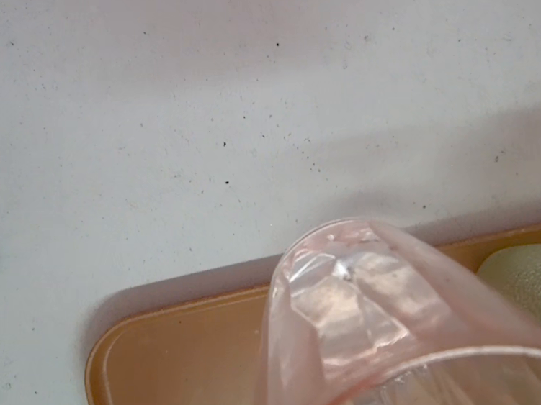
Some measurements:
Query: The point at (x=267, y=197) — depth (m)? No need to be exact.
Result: I'd say 0.28m.
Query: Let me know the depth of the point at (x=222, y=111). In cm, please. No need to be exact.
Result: Close to 27cm.
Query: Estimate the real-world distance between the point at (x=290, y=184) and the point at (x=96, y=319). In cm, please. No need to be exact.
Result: The distance is about 13cm.
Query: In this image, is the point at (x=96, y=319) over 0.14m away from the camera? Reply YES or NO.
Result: YES
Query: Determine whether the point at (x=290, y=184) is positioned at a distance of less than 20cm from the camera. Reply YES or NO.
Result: NO
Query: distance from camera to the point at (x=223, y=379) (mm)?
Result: It's 287mm away.
